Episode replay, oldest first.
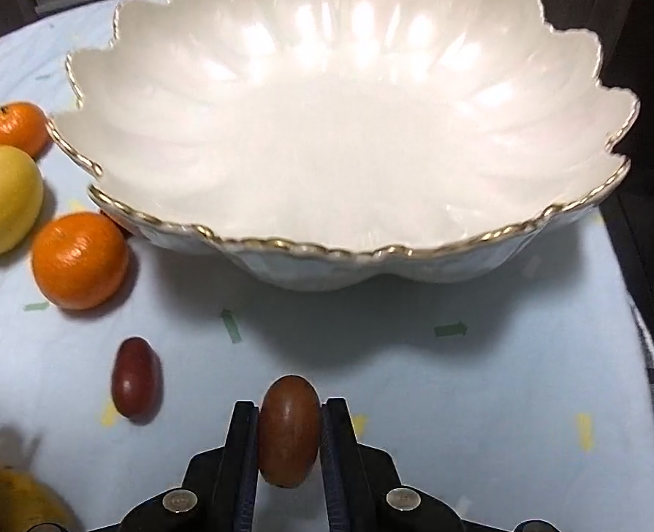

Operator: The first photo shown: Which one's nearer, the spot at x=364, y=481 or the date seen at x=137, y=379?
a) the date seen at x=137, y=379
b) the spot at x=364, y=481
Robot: b)
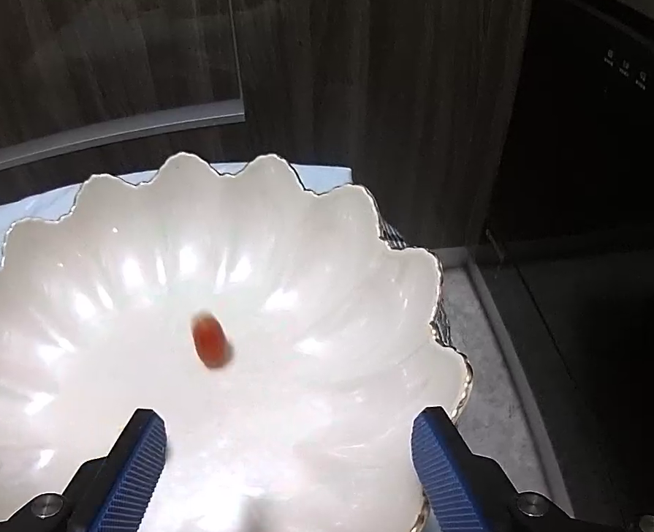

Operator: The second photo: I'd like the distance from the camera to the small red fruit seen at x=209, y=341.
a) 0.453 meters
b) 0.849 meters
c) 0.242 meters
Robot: c)
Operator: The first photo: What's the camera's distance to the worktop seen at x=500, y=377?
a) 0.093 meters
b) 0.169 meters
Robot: b)
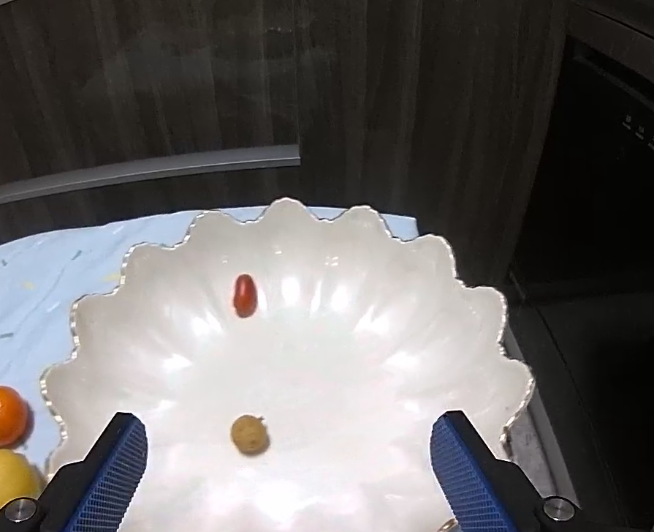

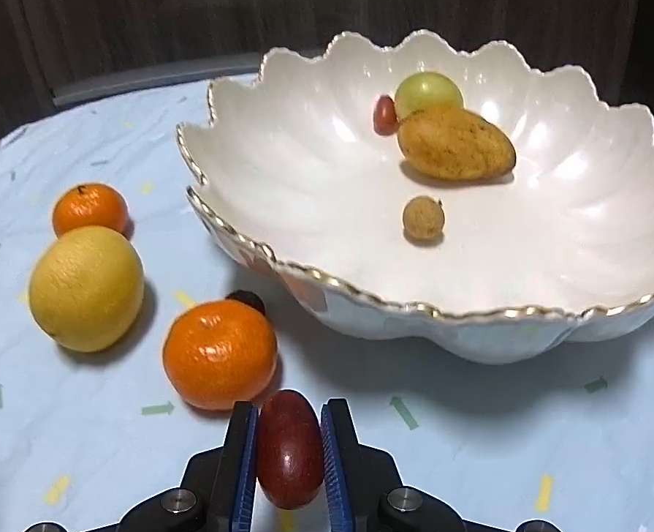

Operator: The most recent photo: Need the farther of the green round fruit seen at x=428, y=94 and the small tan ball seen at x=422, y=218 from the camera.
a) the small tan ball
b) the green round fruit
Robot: b)
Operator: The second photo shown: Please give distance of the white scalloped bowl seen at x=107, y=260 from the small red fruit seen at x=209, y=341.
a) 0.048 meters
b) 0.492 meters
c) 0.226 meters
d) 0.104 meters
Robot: d)
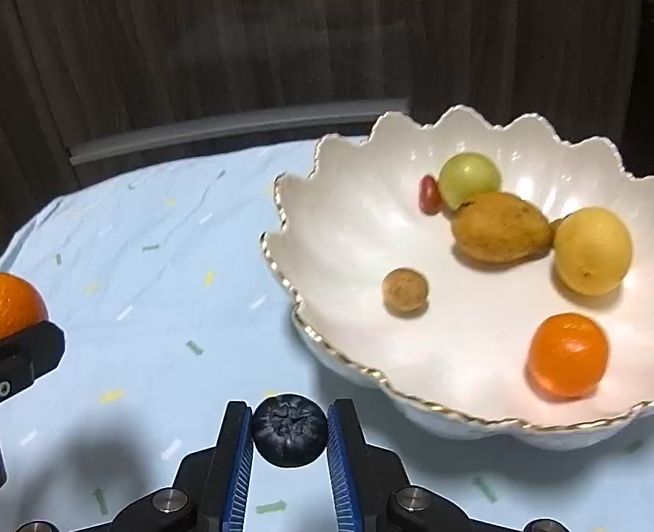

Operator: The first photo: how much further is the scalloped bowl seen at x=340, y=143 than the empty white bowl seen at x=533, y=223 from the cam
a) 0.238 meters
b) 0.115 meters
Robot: b)
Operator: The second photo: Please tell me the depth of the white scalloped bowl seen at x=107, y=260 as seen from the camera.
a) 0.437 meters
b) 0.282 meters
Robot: b)
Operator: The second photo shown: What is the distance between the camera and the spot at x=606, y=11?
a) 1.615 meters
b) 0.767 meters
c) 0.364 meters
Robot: c)
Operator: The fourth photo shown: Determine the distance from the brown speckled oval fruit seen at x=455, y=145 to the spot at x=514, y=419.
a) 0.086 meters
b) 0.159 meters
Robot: b)
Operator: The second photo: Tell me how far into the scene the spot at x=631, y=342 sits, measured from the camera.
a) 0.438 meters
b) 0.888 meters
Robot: a)
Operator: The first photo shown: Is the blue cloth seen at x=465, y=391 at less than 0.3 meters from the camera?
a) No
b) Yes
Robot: b)
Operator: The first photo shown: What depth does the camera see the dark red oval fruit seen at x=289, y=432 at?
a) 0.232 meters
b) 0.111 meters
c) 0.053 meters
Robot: b)
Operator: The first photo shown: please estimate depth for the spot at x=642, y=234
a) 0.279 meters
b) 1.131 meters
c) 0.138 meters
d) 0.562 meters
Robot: d)
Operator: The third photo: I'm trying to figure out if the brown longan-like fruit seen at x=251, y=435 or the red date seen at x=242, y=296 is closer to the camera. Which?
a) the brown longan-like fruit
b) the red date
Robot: a)
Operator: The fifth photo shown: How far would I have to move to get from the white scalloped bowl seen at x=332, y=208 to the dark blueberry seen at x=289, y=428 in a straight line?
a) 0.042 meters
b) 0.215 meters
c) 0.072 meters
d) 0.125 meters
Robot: b)
